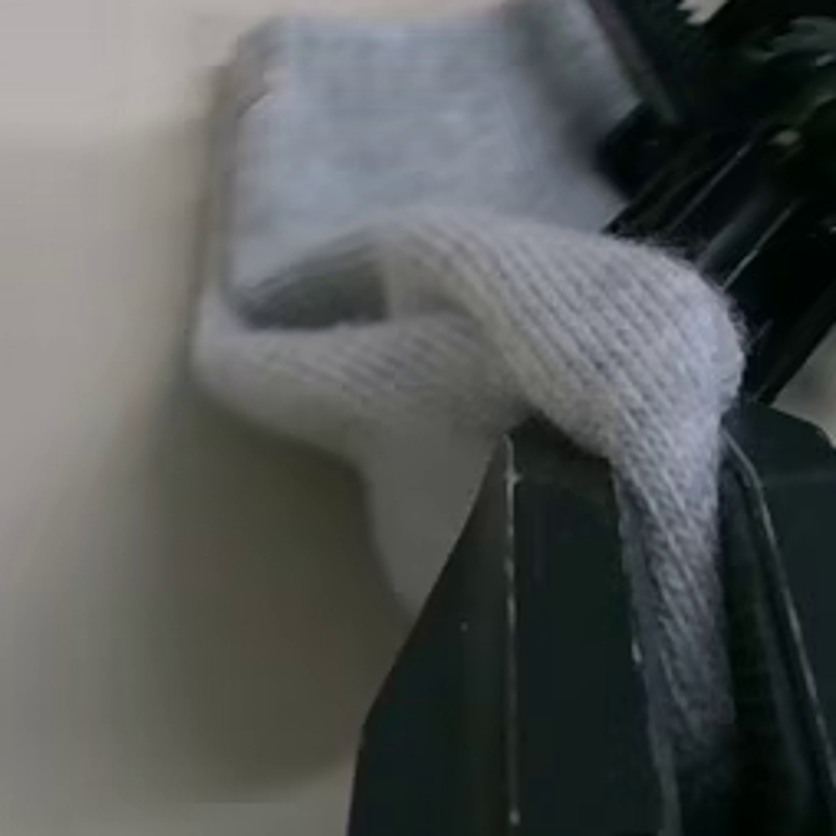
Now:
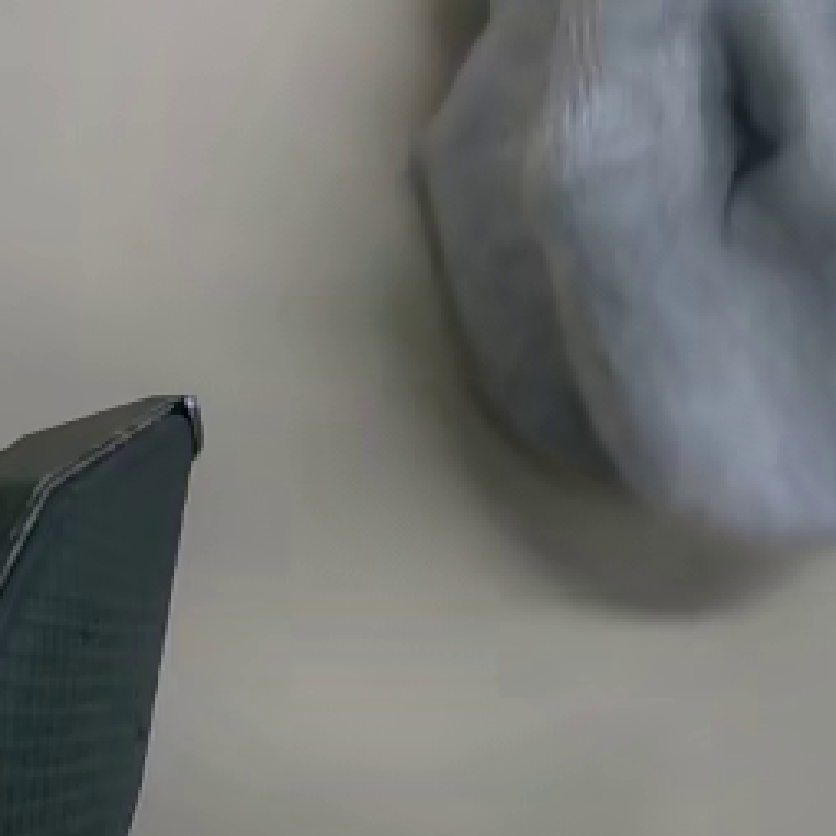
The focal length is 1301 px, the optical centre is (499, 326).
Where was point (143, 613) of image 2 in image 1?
on the gripper
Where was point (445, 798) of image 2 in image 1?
out of view
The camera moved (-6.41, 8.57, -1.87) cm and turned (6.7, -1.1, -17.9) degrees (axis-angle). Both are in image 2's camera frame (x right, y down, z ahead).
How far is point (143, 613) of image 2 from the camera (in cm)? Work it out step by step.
Match in image 1: it moves with the camera, so can't triangulate
Estimated depth ≈ 8.6 cm
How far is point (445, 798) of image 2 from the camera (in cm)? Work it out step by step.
Match in image 1: out of view, so can't triangulate
Estimated depth ≈ 11.5 cm
